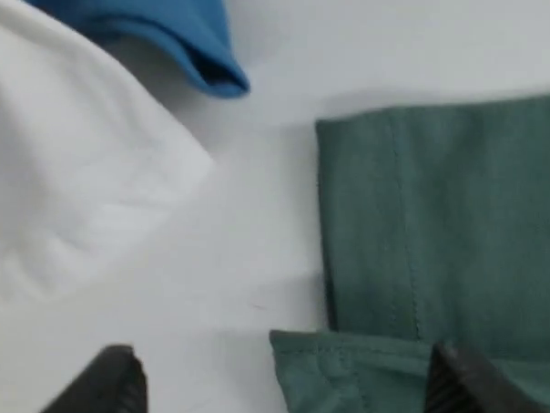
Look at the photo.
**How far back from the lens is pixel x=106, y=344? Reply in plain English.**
Depth: 0.252 meters.

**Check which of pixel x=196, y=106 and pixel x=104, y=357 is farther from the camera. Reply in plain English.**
I'd go with pixel x=196, y=106.

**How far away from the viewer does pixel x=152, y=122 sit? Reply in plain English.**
That's 0.220 meters.

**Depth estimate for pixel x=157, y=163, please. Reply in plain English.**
0.228 meters, roughly.

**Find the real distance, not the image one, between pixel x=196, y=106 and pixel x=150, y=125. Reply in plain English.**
It comes to 0.032 meters.

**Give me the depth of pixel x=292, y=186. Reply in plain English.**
About 0.240 meters from the camera.

